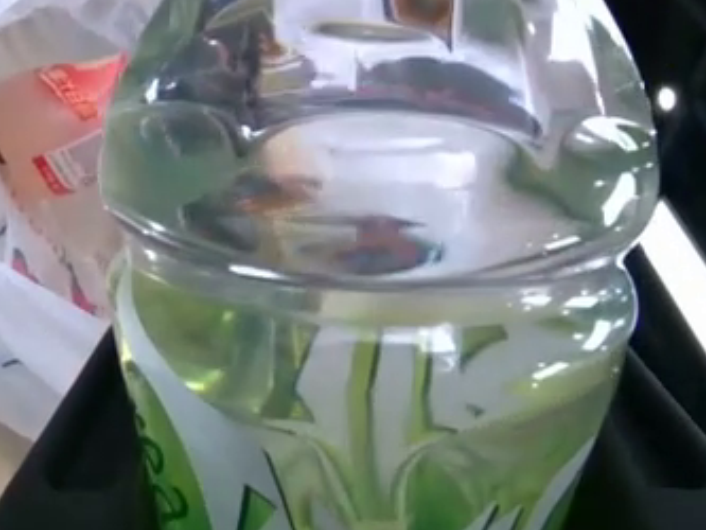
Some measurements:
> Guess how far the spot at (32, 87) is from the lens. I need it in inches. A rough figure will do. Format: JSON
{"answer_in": 14}
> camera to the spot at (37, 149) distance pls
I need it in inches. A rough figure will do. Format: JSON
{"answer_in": 14}
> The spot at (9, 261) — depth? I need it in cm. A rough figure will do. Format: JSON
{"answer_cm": 33}
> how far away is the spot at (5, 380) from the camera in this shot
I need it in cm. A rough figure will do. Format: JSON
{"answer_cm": 23}
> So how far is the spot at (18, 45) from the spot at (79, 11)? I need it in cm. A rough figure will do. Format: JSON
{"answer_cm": 4}
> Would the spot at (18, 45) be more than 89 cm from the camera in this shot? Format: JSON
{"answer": false}
